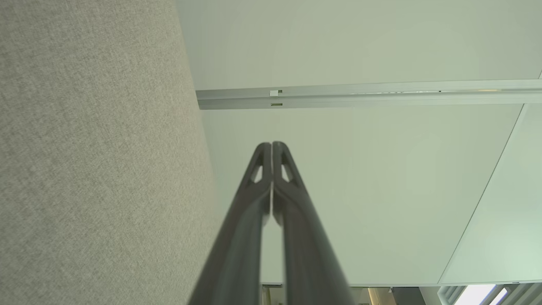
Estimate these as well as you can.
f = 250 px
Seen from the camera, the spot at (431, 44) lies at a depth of 614 mm.
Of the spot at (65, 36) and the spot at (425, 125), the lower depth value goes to the spot at (65, 36).
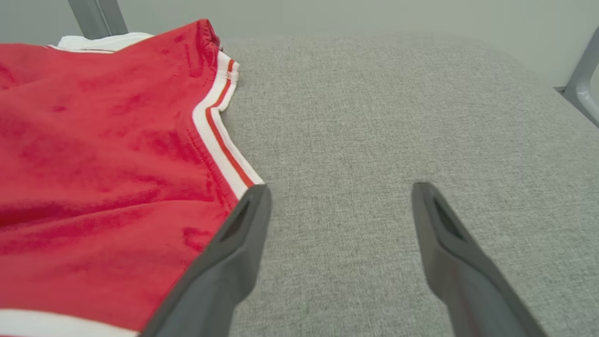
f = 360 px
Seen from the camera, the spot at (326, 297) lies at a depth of 153 mm.
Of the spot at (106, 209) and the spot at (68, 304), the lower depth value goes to the spot at (68, 304).
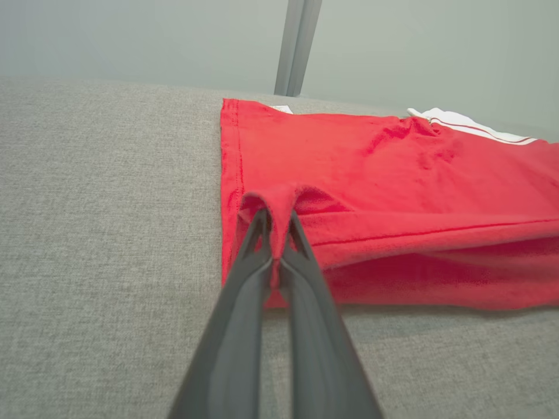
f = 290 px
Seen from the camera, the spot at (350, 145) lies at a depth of 280 mm.
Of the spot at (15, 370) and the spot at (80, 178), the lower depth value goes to the spot at (15, 370).
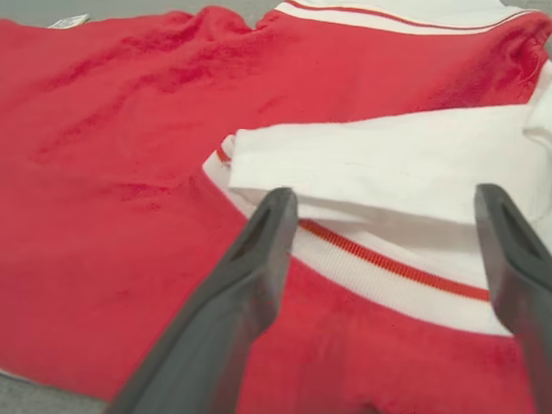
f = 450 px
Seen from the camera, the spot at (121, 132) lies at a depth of 240 mm.
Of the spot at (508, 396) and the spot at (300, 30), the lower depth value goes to the spot at (508, 396).
